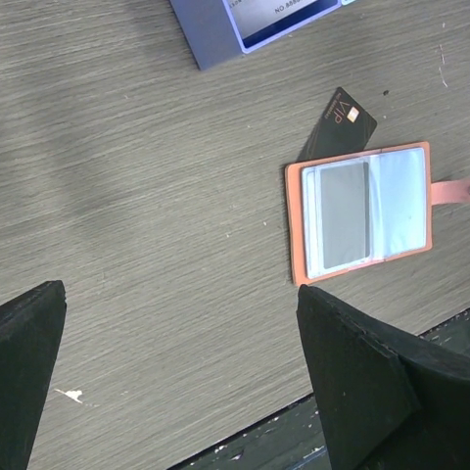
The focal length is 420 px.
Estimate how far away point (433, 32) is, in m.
0.378
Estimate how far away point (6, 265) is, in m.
0.280
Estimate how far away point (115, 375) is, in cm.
32.2
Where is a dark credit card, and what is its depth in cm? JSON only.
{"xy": [347, 124], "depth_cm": 36.0}
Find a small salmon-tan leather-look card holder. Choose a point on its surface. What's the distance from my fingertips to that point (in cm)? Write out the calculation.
Where the fingertips would meet: at (177, 288), depth ~ 14.9 cm
Small salmon-tan leather-look card holder: at (364, 195), depth ~ 36.9 cm
Forward = object depth - fingertip depth = 36.9 - 14.9 = 22.0 cm
Right of the fingertips ~ 15.9 cm
Down from the fingertips ~ -5.4 cm
Total distance = sqrt(forward**2 + right**2 + down**2) = sqrt(22.0**2 + 15.9**2 + (-5.4)**2) = 27.7 cm
